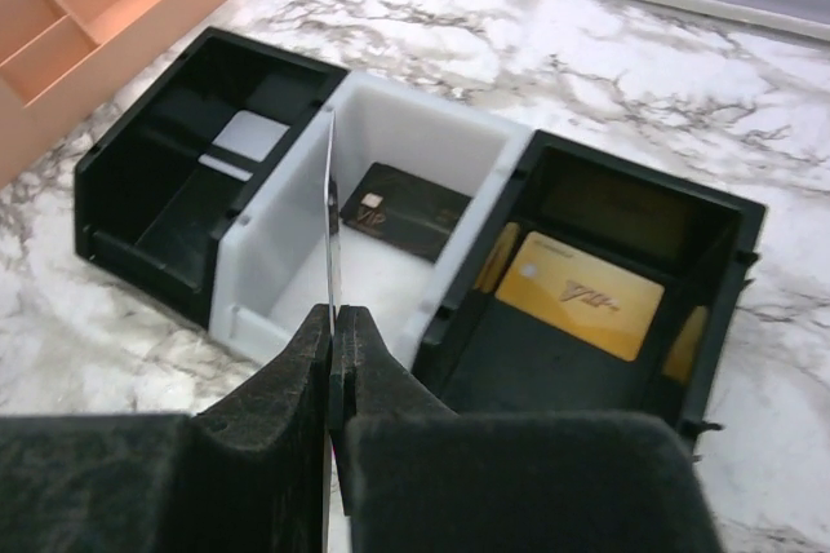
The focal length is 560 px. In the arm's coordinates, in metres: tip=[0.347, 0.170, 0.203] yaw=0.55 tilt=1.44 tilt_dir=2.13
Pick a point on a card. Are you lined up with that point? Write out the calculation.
Card: at (564, 287)
Spot straight below the gripper: (395, 460)
Offset right in the picture ≈ 0.109 m
Offset up in the picture ≈ 0.096 m
Picture right, in the arm's axes = (cos(yaw), sin(yaw)) = (cos(0.55), sin(0.55)) = (0.853, 0.523)
Picture up, in the arm's axes = (-sin(yaw), cos(yaw)) = (-0.523, 0.853)
Move = offset right * picture right + offset up * picture up = 0.109 * (0.853, 0.523) + 0.096 * (-0.523, 0.853) = (0.043, 0.139) m
Target = tip + move = (0.347, 0.170) + (0.043, 0.139) = (0.390, 0.309) m
Length of the move = sqrt(0.043^2 + 0.139^2) = 0.145 m
Lined up (within 0.02 m)? 0.145 >= 0.02, so no
